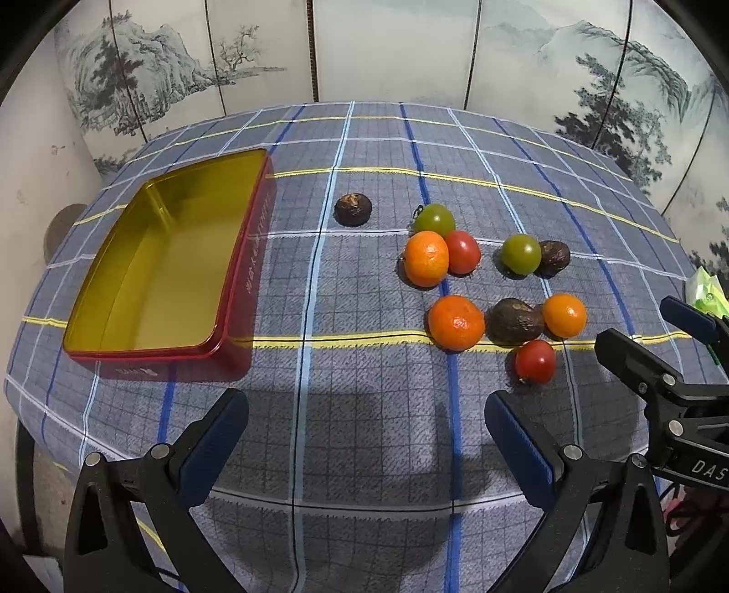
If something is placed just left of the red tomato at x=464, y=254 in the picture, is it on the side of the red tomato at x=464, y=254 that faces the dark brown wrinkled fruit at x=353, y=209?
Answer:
yes
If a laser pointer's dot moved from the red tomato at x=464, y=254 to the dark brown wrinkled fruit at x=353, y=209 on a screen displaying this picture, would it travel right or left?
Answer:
left
